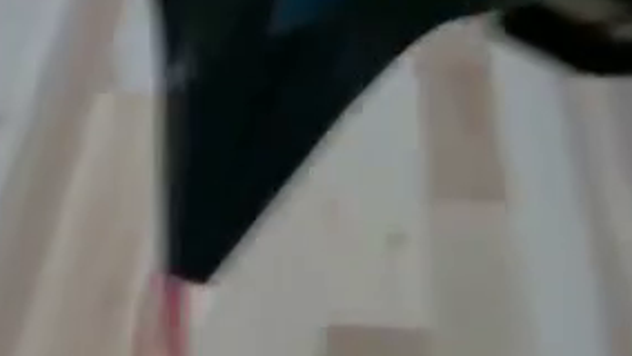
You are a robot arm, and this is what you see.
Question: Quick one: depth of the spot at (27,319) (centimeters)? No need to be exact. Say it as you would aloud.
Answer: Thirty-one centimetres

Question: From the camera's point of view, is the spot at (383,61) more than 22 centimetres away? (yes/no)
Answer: No

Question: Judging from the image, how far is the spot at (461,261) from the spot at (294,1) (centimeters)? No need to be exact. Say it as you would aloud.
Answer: Twenty-four centimetres

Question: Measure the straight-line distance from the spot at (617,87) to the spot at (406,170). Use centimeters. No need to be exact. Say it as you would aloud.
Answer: Thirteen centimetres

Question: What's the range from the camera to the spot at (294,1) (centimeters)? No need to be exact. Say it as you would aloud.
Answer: Thirteen centimetres

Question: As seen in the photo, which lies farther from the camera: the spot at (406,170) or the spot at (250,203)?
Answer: The spot at (406,170)

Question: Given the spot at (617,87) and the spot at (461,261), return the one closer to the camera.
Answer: The spot at (461,261)

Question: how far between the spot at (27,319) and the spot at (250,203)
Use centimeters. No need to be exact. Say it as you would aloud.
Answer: Twenty-two centimetres

